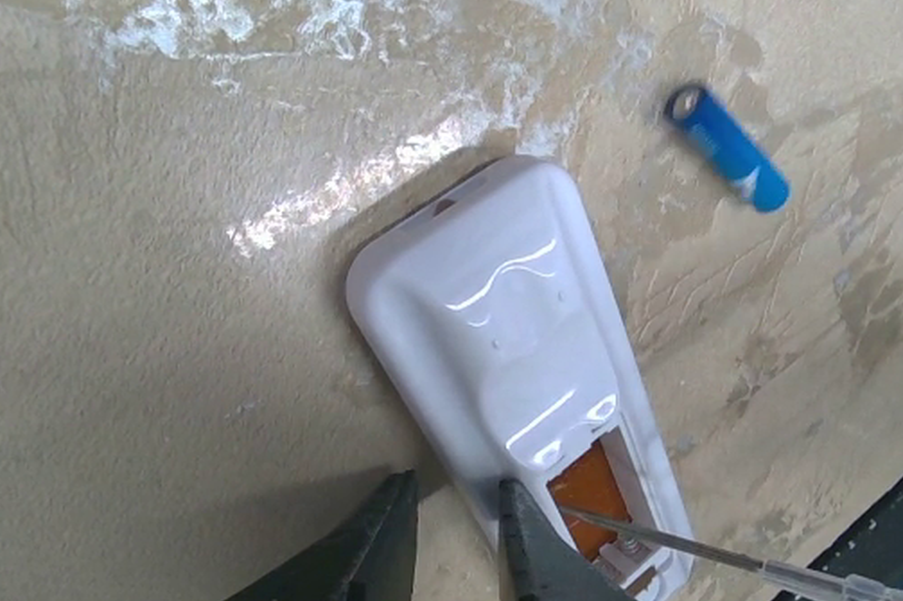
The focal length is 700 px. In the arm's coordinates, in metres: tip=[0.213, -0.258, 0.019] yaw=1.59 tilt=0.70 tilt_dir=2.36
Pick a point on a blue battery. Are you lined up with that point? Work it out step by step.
Blue battery: at (692, 110)
Going straight down, the gripper lands at: (455, 490)
Offset right in the image: about 0.065 m
Offset up in the image: about 0.076 m
Image right, in the arm's axes = (cos(yaw), sin(yaw)) = (cos(1.59), sin(1.59)) = (-0.019, 1.000)
Image up, in the arm's axes = (-sin(yaw), cos(yaw)) = (-1.000, -0.019)
Move = offset right * image right + offset up * image up = 0.065 * (-0.019, 1.000) + 0.076 * (-1.000, -0.019) = (-0.077, 0.064) m
Target = tip + move = (0.213, -0.258) + (-0.077, 0.064) = (0.136, -0.194) m
Length of the move = sqrt((-0.077)^2 + 0.064^2) = 0.100 m
Lined up (within 0.02 m)? 0.100 >= 0.02, so no
